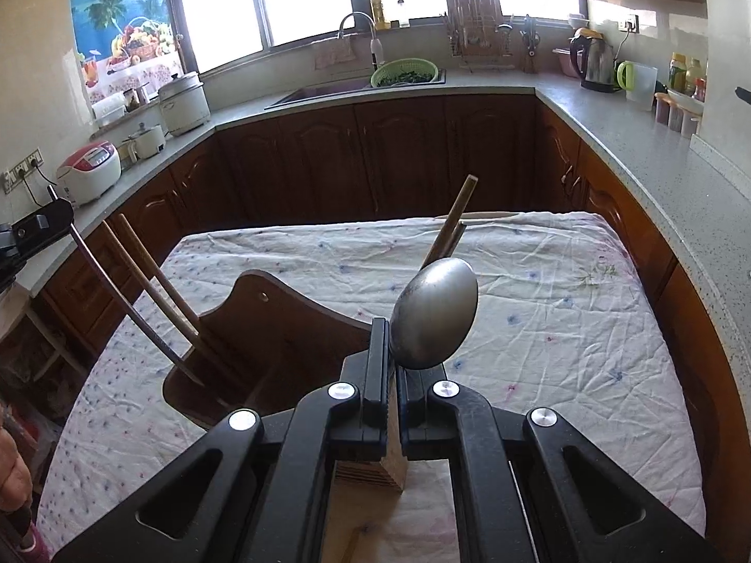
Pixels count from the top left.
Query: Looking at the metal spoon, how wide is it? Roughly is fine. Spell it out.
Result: two centimetres
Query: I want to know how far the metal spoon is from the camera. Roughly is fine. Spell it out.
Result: nine centimetres
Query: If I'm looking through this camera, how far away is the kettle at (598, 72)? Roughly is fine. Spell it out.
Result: ninety-three centimetres
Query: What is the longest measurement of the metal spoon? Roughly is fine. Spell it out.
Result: four centimetres
